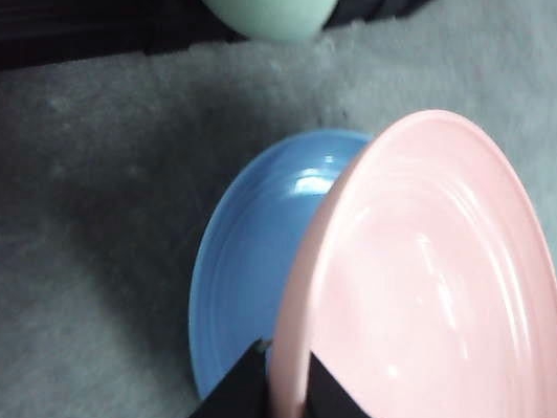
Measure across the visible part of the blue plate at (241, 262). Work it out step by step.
True size ≈ 13.2 cm
Edges: (192, 374), (314, 131)
Size in pixels = √((314 - 192)² + (374 - 131)²) = 272 px
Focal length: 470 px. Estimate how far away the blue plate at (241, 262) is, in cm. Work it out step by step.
Depth = focal length × true size / size in pixels = 470 × 13.2 / 272 = 22.8 cm
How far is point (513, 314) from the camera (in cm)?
23.5
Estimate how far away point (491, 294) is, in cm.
23.0
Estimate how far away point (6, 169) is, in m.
0.202
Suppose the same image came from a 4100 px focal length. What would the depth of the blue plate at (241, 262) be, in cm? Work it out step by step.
Depth = focal length × true size / size in pixels = 4100 × 13.2 / 272 = 199.0 cm
